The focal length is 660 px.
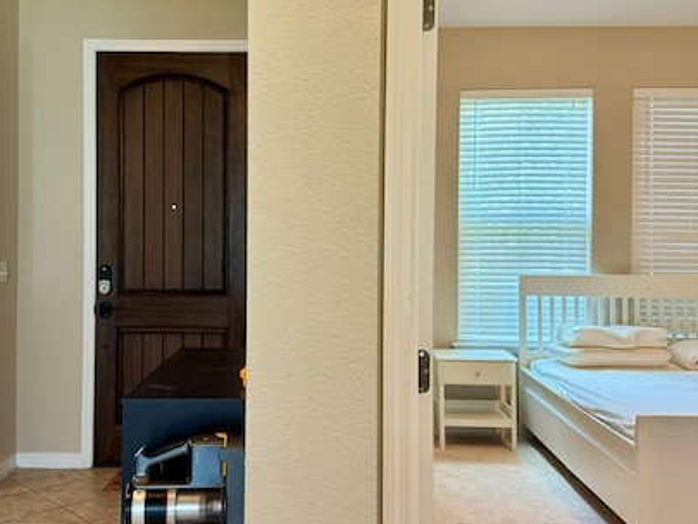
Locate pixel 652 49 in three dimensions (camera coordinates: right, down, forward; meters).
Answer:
(2.10, -1.49, 4.77)

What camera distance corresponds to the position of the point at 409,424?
1214mm

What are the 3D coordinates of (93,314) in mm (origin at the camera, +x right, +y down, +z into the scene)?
(-1427, 293, 3596)

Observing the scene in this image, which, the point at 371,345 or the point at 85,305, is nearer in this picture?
the point at 371,345

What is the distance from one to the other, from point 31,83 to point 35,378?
5.37 feet

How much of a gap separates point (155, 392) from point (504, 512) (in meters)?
2.43

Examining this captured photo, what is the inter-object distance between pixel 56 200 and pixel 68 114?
0.48 m

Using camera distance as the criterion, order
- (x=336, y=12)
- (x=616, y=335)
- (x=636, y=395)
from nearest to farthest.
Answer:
(x=336, y=12), (x=636, y=395), (x=616, y=335)

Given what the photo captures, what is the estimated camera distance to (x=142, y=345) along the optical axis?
12.0 ft

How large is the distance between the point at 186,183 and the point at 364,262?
265cm

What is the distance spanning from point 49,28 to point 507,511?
349cm

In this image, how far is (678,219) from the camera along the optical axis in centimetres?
482

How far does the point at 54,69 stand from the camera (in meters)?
3.51

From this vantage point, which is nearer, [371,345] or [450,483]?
[371,345]

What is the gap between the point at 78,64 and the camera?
138 inches

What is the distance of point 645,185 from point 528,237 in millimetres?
879

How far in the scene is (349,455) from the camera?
1.19 meters

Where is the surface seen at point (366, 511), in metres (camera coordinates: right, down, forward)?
(0.03, 0.44, 1.20)

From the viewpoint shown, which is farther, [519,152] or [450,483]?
[519,152]

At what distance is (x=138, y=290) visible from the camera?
364cm

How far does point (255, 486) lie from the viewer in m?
1.18

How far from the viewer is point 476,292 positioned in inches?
189

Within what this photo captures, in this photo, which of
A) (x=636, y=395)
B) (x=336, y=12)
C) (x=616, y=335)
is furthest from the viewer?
(x=616, y=335)
